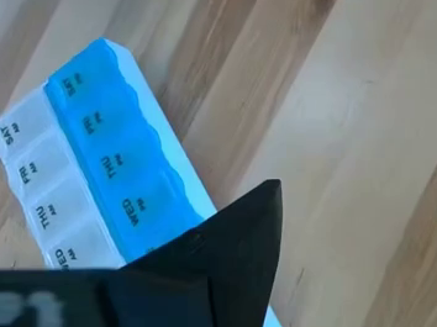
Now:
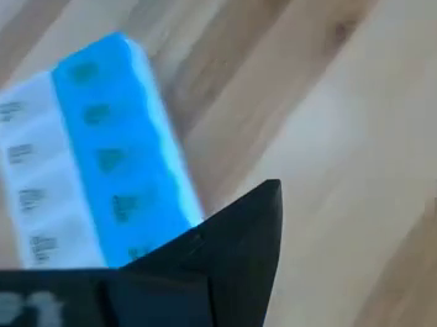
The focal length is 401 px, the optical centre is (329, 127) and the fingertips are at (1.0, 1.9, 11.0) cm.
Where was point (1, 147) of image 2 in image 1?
[11, 169]
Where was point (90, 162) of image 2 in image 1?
[95, 171]
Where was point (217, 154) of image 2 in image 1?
[220, 143]
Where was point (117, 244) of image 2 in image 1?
[135, 245]
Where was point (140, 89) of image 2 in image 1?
[131, 92]
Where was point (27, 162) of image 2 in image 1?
[36, 180]
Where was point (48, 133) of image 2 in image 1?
[51, 149]
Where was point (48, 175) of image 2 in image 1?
[58, 190]
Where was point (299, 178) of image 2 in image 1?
[304, 156]
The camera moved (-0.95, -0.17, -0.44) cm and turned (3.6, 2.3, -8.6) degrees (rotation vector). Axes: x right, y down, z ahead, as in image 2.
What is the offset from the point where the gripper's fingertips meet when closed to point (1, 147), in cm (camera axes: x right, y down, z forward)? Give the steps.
Match in image 1: (11, 169)
Lens distortion: small
Without the rotation = (11, 169) rotated by (-3.6, -2.3, 8.6) degrees = (-23, 145)
Parallax in x = -23 - 1 = -24 px
Pixels from centre = -23 - 329 = -352 px
Depth = (focal length · move right - pixels from centre · move ahead) / parallax = (401 · (-0.95) - (-352) · (-0.44)) / (-24) = (-380.95 - 154.88) / (-24) = -535.83 / (-24) = 22.3 cm
Right of the camera ≈ -18.5 cm
Down from the camera ≈ 1.2 cm
From the fingertips = (right, down, depth) - fingertips = (-18.5, 1.2, 22.3) - (1.0, 1.9, 11.0) = (-19.5, -0.7, 11.3) cm
Between the fingers? no
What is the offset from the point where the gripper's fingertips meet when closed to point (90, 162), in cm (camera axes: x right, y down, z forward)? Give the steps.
Match in image 1: (95, 171)
Lens distortion: small
Without the rotation = (95, 171) rotated by (-3.6, -2.3, 8.6) degrees = (65, 160)
Parallax in x = 65 - 90 = -25 px
Pixels from centre = 65 - 329 = -264 px
Depth = (focal length · move right - pixels from centre · move ahead) / parallax = (401 · (-0.95) - (-264) · (-0.44)) / (-25) = (-380.95 - 116.16) / (-25) = -497.11 / (-25) = 19.9 cm
Right of the camera ≈ -12.0 cm
Down from the camera ≈ 1.8 cm
From the fingertips = (right, down, depth) - fingertips = (-12.0, 1.8, 19.9) - (1.0, 1.9, 11.0) = (-13.0, -0.1, 8.9) cm
Between the fingers? no
